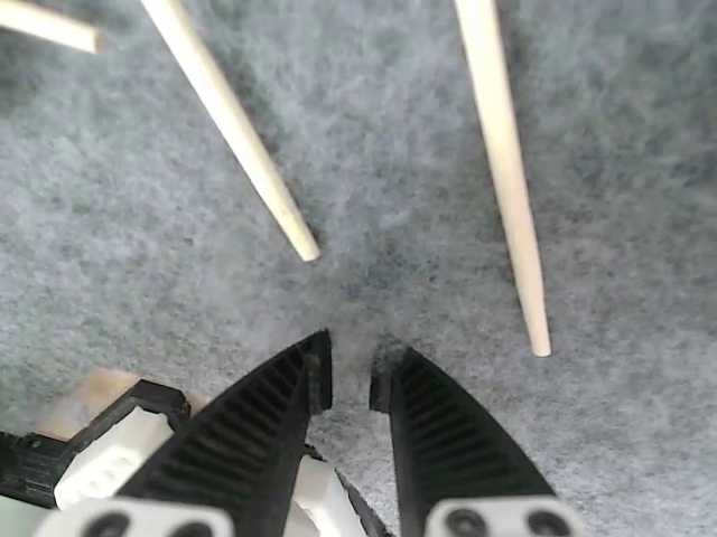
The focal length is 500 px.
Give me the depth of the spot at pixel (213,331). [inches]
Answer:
around 5.6 inches
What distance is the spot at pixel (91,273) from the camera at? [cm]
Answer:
around 13.6 centimeters
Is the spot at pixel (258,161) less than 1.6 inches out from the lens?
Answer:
nope
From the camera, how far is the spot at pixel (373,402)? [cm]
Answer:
around 13.3 centimeters
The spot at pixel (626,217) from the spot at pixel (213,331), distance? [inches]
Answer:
around 4.2 inches
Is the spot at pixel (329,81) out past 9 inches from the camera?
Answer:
nope
